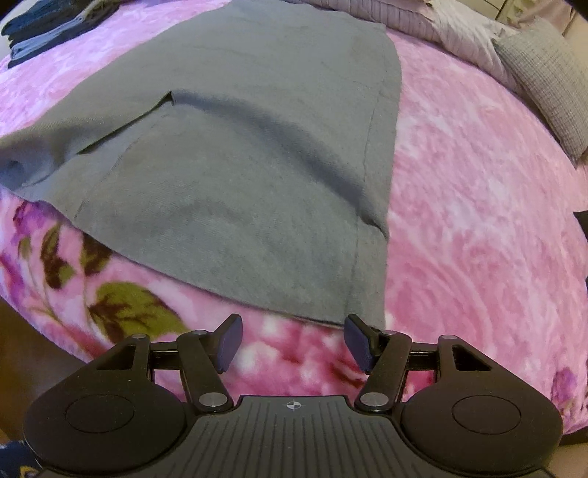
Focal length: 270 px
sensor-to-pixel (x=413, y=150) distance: 9.6 inches
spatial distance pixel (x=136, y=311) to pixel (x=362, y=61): 17.0 inches
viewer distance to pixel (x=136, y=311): 5.8 inches
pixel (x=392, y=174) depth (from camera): 8.7 inches
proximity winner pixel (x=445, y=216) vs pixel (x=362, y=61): pixel (x=445, y=216)
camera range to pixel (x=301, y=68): 11.5 inches
